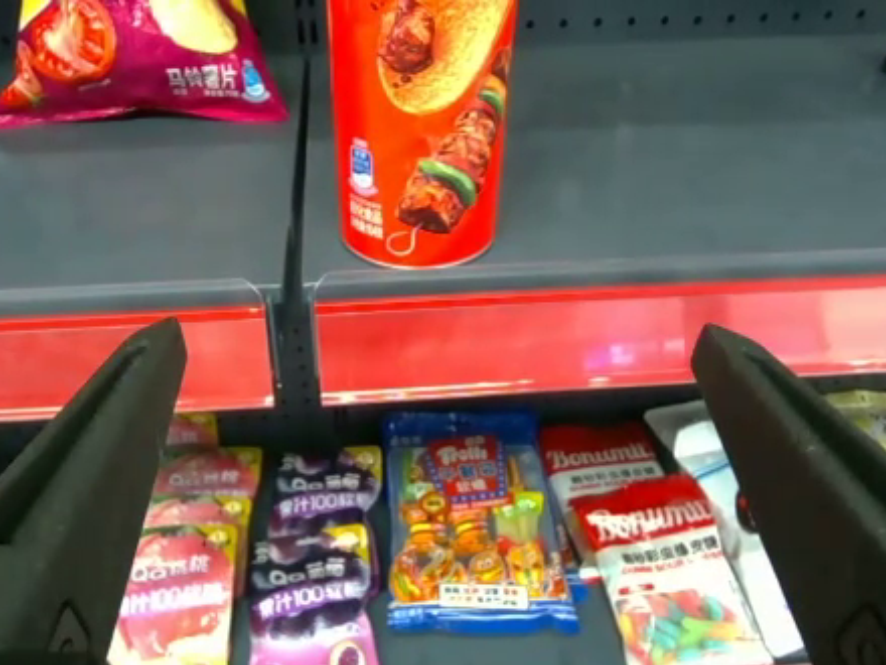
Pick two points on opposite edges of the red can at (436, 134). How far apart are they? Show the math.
Real span ~ 6.0 cm
Edge pixels: (337, 134), (504, 134)
Span in pixels = 504 - 337 = 167 px
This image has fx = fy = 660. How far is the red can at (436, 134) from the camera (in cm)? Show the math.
Depth = focal length * real span / span in pixels = 660 * 6.0 / 167 = 23.7 cm
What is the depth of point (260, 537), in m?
0.633
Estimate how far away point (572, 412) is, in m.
0.731
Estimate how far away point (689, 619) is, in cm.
56.9
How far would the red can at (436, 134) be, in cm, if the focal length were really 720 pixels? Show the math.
Depth = focal length * real span / span in pixels = 720 * 6.0 / 167 = 25.9 cm
